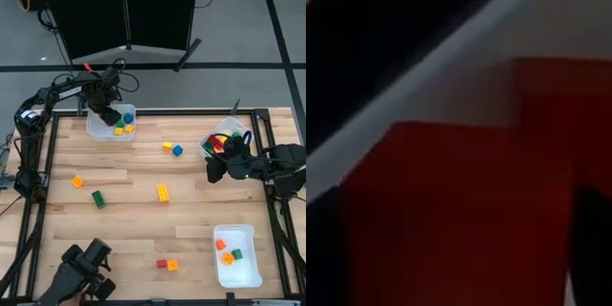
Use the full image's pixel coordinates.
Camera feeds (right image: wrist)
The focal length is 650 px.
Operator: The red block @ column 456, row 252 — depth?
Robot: The distance from the camera to the red block @ column 456, row 252 is 9.0 centimeters.
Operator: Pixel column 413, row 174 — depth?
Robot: The distance from the camera to pixel column 413, row 174 is 9.3 centimeters.
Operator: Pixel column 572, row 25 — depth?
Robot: The distance from the camera to pixel column 572, row 25 is 13.6 centimeters.
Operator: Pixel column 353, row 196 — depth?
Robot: The distance from the camera to pixel column 353, row 196 is 8.9 centimeters.
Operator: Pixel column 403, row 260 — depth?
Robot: The distance from the camera to pixel column 403, row 260 is 9.1 centimeters.
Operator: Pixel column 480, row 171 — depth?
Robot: The distance from the camera to pixel column 480, row 171 is 9.5 centimeters.
